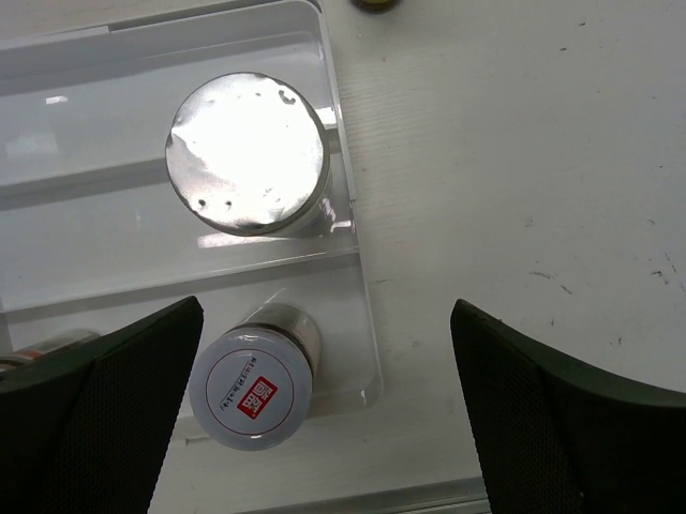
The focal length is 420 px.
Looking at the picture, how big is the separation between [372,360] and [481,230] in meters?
0.122

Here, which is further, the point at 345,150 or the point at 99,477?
the point at 345,150

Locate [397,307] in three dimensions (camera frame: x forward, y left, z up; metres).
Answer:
(0.305, -0.039, -0.032)

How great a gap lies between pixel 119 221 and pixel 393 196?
197 mm

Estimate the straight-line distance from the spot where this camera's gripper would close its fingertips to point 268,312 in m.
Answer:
0.134

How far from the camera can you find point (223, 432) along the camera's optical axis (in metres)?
0.210

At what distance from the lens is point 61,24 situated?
11.74 inches

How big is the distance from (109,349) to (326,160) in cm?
9.3

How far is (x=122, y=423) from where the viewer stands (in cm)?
9.9

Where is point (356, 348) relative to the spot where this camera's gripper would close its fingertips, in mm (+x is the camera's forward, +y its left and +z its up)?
(155, -16, -45)

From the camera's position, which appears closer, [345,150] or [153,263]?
[345,150]

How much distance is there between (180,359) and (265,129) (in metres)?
0.083

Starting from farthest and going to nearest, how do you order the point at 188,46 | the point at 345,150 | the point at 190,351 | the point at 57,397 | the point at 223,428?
the point at 188,46, the point at 345,150, the point at 223,428, the point at 190,351, the point at 57,397

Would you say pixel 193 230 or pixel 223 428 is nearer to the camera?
pixel 223 428

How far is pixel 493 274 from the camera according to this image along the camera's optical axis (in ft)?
0.994

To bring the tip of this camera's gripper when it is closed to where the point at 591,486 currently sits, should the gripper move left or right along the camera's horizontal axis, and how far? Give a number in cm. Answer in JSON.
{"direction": "right", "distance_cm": 4.7}

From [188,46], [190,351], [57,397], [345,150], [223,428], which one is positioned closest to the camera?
[57,397]

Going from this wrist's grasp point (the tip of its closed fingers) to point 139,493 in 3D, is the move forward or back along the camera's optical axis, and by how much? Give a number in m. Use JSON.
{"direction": "back", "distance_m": 0.042}

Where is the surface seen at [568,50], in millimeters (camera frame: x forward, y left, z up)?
(295, -160, 151)

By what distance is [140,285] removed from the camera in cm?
30.1

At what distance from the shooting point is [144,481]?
0.360 feet

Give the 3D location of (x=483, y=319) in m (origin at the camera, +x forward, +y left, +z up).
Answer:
(0.121, -0.041, -0.016)

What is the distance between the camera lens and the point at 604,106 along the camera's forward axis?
0.297 meters

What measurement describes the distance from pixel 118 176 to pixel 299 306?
0.159m

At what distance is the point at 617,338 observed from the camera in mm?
304

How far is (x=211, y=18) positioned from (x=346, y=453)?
0.311 metres

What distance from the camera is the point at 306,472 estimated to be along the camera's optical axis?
0.312 m
